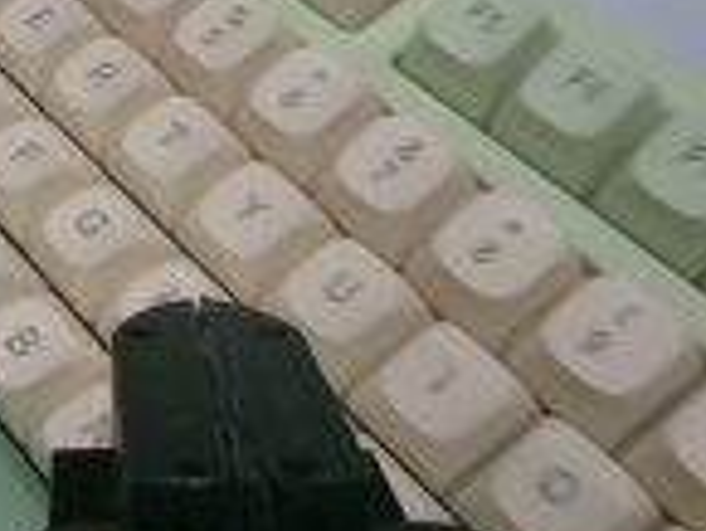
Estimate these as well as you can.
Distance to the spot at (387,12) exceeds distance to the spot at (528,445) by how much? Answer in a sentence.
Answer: Taking the spot at (528,445) as the reference, the spot at (387,12) is farther away by 1.8 in.
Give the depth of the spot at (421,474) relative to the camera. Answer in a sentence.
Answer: The estimated depth of the spot at (421,474) from the camera is 5.4 in.
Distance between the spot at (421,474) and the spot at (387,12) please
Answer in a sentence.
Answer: From the spot at (421,474) to the spot at (387,12) it is 3.2 in.
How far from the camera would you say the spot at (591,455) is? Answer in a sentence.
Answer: Measured from the camera, the spot at (591,455) is 5.4 in away.
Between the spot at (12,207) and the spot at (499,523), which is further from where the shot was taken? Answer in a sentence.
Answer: Of the spot at (499,523) and the spot at (12,207), the more distant from the viewpoint is the spot at (12,207).
